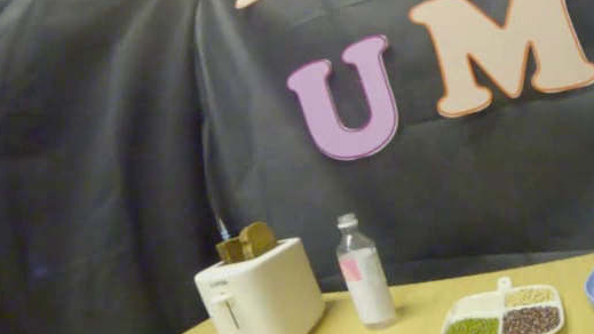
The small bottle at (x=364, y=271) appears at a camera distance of 0.51 metres.
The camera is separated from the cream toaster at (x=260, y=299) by 0.50 metres.
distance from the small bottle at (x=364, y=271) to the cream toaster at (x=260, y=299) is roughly 0.16 metres
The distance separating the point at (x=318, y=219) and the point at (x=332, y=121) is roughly 0.29 metres.
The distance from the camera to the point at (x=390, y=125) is 0.86 metres.
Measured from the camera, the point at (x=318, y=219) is 0.98 metres away.
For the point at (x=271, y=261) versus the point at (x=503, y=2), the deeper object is the point at (x=503, y=2).
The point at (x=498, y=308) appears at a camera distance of 0.40 metres.
